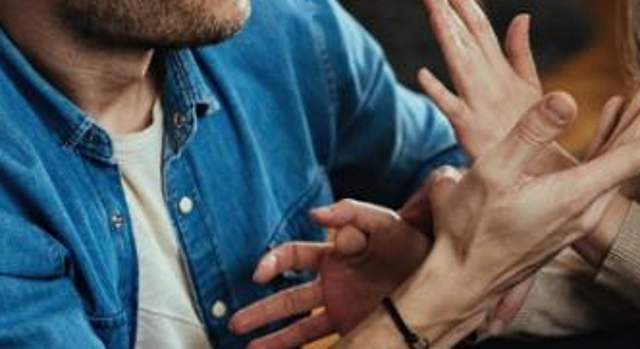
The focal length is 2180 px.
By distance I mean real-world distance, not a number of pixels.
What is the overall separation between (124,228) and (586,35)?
2634 mm

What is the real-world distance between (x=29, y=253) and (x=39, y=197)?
4 centimetres

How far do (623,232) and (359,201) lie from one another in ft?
0.96

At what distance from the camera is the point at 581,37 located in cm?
406

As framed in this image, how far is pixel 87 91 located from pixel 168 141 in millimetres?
73

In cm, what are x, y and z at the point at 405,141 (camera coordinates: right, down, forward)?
(7, -3, 179)

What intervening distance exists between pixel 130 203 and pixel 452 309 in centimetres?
29

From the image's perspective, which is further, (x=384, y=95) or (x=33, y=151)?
(x=384, y=95)

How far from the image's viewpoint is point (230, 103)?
163 centimetres

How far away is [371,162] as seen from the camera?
178 centimetres

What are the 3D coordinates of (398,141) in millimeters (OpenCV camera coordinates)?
(63, -27, 1780)

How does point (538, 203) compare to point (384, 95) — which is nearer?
point (538, 203)

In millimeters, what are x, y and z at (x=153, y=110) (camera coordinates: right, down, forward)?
(-121, -47, 1605)

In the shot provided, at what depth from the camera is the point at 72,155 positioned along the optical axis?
1511mm

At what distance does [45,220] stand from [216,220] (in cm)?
18

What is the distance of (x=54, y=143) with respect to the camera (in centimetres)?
150

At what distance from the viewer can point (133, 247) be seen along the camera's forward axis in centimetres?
155

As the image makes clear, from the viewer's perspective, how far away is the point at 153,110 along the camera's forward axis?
5.27 feet

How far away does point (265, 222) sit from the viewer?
64.4 inches

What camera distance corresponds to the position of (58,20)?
1.51 meters
